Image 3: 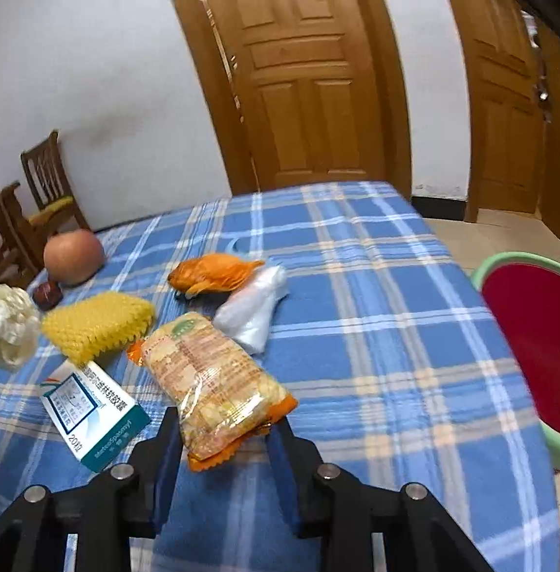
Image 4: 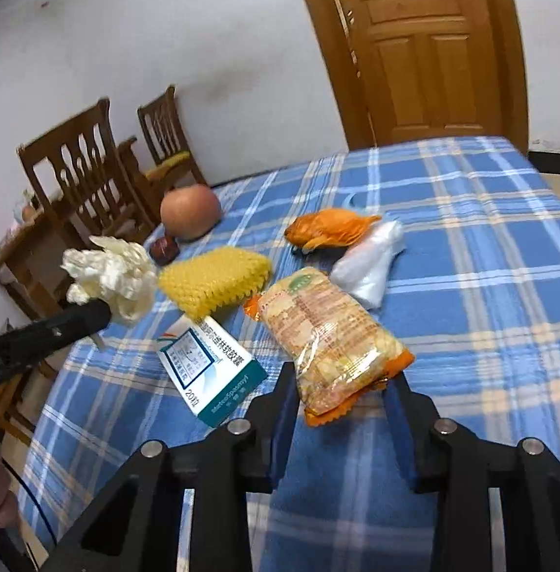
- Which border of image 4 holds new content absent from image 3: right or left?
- left
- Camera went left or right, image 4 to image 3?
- right
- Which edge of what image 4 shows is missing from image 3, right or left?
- left
